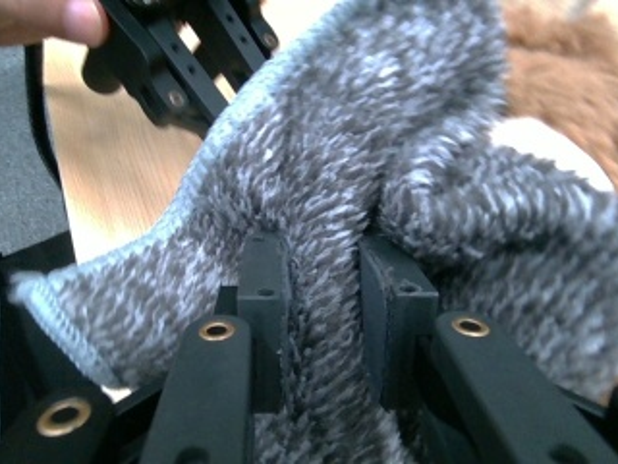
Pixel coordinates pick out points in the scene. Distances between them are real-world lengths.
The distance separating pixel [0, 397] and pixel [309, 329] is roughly 9.2 in.
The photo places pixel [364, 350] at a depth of 3.7 in.
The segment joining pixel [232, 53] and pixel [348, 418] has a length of 6.3 in.
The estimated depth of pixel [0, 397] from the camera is 9.0 in.
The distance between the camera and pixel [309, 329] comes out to 3.7 in.
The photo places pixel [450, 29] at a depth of 3.9 in.
